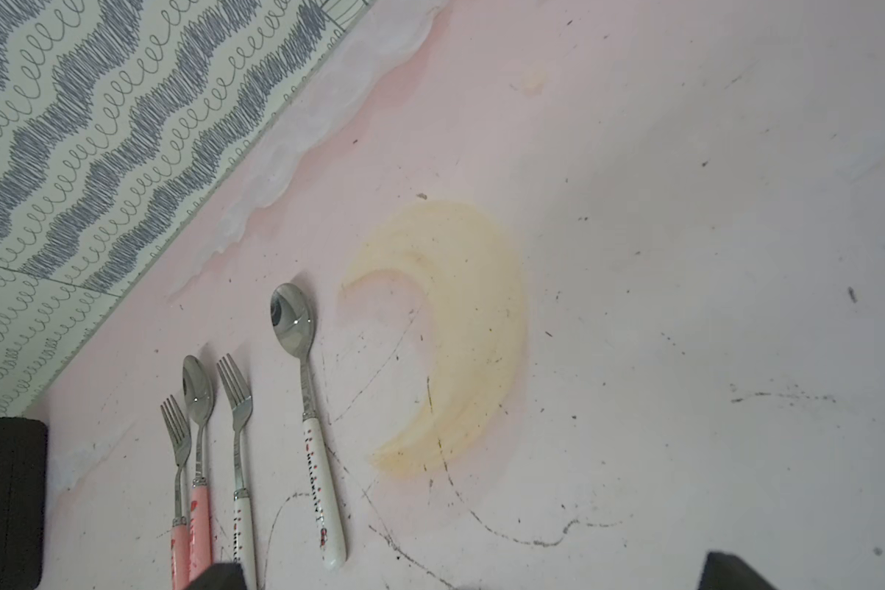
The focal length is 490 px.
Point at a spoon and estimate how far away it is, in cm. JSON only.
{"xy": [294, 323], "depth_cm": 33.8}
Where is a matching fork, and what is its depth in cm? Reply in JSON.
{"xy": [235, 388], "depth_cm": 37.9}
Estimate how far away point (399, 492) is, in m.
0.27
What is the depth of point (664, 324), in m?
0.21
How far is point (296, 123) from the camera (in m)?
0.43
